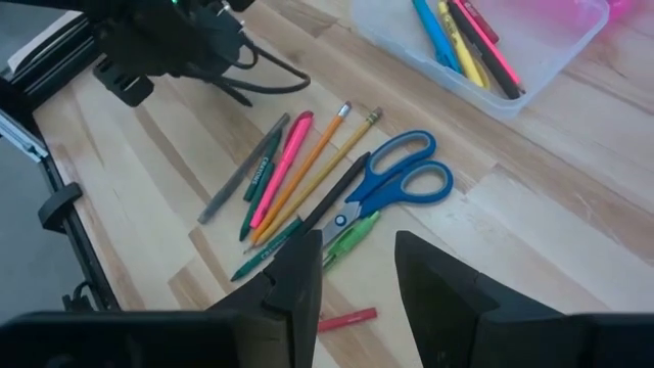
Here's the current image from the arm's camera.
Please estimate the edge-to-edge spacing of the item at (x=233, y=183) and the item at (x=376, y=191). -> 0.112 meters.
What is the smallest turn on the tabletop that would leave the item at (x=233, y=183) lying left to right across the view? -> 51 deg.
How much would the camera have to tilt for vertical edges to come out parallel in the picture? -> 62 deg.
